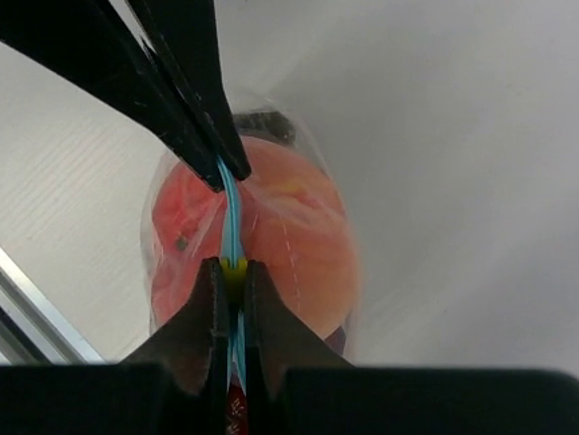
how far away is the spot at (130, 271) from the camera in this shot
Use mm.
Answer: 311 millimeters
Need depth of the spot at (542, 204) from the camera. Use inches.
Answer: 12.3 inches
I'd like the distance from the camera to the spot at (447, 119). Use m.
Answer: 0.310 meters
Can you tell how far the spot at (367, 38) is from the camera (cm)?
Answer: 30.7 centimeters
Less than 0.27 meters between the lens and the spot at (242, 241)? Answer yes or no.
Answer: Yes
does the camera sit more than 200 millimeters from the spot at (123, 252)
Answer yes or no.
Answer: Yes
